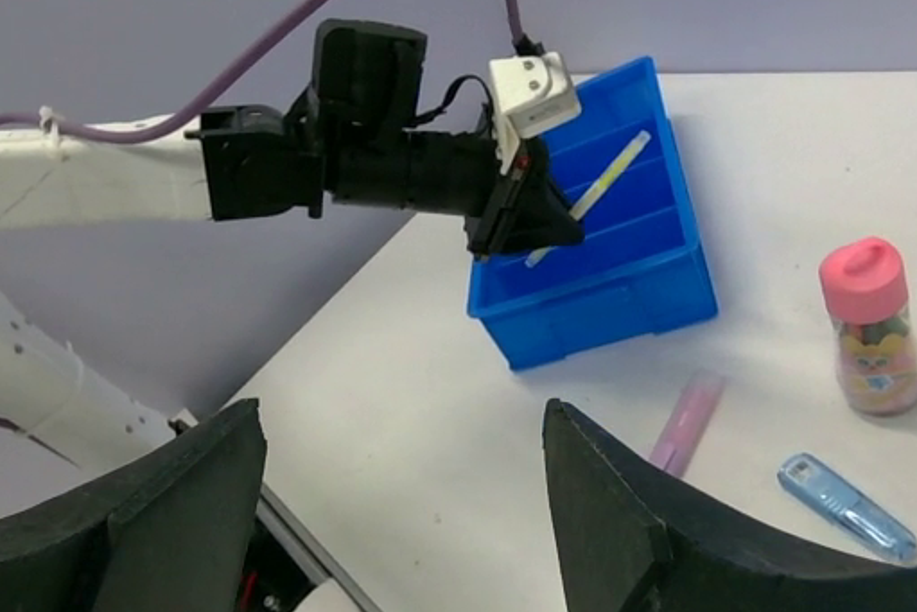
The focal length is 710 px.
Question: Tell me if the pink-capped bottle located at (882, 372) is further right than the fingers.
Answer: Yep

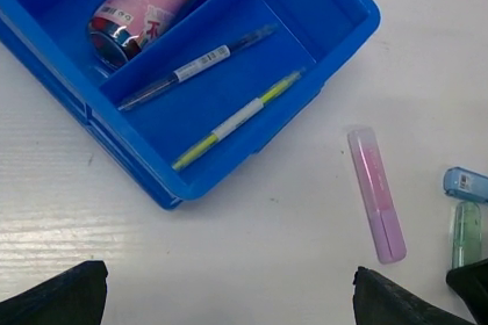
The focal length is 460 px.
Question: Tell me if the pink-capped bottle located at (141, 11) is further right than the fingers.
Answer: Nope

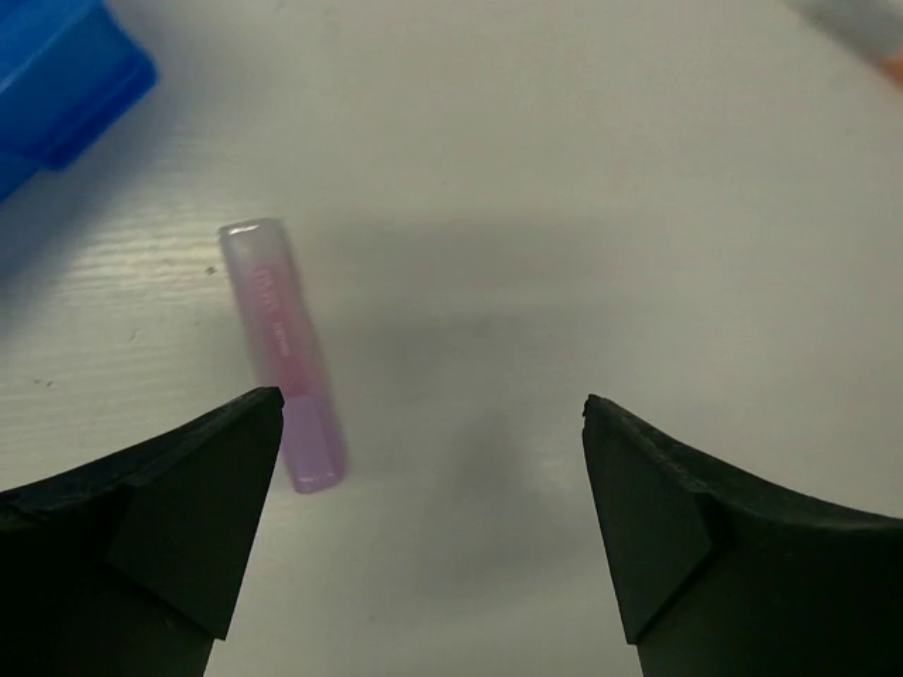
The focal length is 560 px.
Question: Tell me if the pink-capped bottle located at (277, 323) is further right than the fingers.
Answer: Nope

